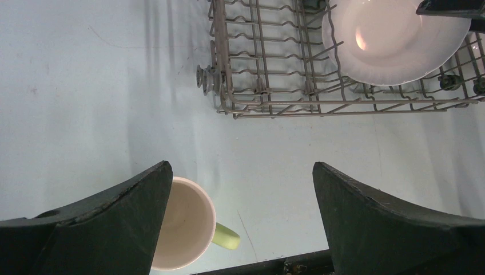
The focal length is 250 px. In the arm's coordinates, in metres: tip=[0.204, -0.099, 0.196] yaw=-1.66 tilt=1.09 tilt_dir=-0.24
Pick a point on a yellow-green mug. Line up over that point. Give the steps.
Yellow-green mug: pixel (181, 231)
Spot straight below the gripper: (203, 176)
Gap right in the picture: about -0.028 m
Gap up in the picture: about -0.064 m
Picture right, in the arm's axes = (cos(yaw), sin(yaw)) = (cos(-1.66), sin(-1.66)) = (-0.089, -0.996)
Picture up, in the arm's axes = (-sin(yaw), cos(yaw)) = (0.996, -0.089)
Move = gap right * picture right + gap up * picture up = -0.028 * (-0.089, -0.996) + (-0.064) * (0.996, -0.089) = (-0.061, 0.034) m
Goal = tip + move = (0.204, -0.099) + (-0.061, 0.034) = (0.143, -0.065) m
Distance to move = sqrt((-0.061)^2 + 0.034^2) = 0.070 m
Lined up before moving (within 0.02 m)? 0.070 >= 0.02, so no
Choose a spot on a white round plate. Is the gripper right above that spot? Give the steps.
White round plate: pixel (400, 43)
Spot straight below the gripper: (203, 176)
Gap right in the picture: about 0.242 m
Gap up in the picture: about 0.172 m
Picture right, in the arm's axes = (cos(yaw), sin(yaw)) = (cos(-1.66), sin(-1.66)) = (-0.089, -0.996)
Picture up, in the arm's axes = (-sin(yaw), cos(yaw)) = (0.996, -0.089)
Move = gap right * picture right + gap up * picture up = 0.242 * (-0.089, -0.996) + 0.172 * (0.996, -0.089) = (0.150, -0.256) m
Goal = tip + move = (0.204, -0.099) + (0.150, -0.256) = (0.354, -0.355) m
Distance to move = sqrt(0.150^2 + (-0.256)^2) = 0.297 m
Lined up (within 0.02 m)? 0.297 >= 0.02, so no
